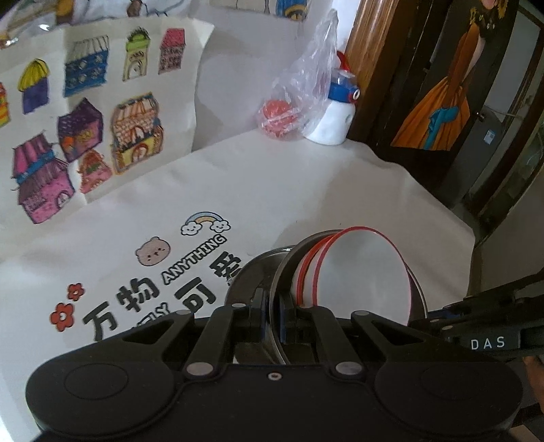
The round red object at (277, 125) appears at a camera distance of four hundred forty-five millimetres.
